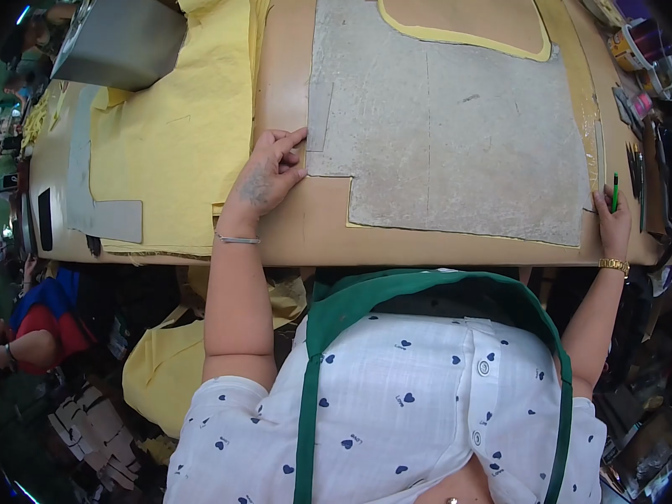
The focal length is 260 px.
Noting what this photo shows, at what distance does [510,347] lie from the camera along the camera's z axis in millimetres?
159

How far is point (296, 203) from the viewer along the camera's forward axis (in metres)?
0.329

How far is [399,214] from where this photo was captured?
30.3cm

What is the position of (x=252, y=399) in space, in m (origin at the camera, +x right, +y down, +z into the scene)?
(-0.073, 0.127, 0.190)

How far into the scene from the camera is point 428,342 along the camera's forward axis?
0.569 feet

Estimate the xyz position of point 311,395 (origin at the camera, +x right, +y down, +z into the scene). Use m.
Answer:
(-0.016, 0.092, 0.149)

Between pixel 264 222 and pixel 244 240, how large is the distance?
0.082 m

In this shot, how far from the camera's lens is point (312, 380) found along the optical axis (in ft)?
0.519

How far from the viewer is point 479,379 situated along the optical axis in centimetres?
14.2

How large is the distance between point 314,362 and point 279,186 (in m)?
0.189

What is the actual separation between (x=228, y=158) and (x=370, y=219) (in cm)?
20.3

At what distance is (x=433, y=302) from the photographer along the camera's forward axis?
0.782ft

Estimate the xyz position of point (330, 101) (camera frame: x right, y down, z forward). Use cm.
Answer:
(-0.8, -19.2, 28.8)

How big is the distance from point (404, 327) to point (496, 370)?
3.16 inches

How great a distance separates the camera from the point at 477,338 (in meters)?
0.168

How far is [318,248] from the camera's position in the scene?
33.3 cm
